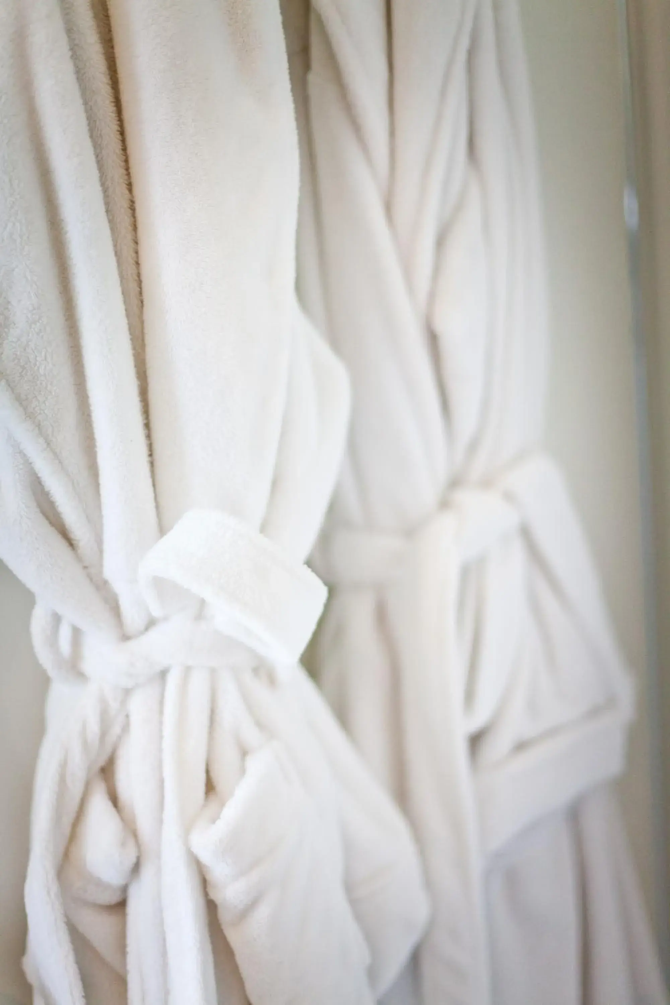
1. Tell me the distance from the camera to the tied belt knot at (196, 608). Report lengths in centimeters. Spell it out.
ninety-nine centimetres
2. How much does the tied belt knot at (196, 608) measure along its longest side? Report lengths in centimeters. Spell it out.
twenty-two centimetres
